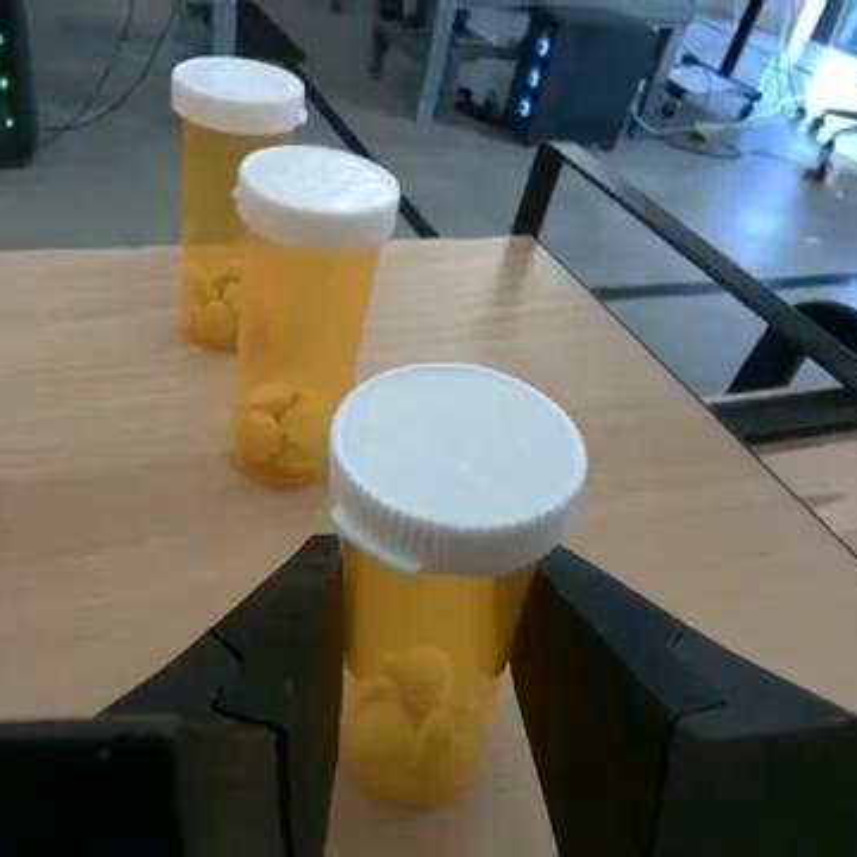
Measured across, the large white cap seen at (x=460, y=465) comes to 1.0 inches.
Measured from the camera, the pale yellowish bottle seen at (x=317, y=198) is 4.8 inches away.
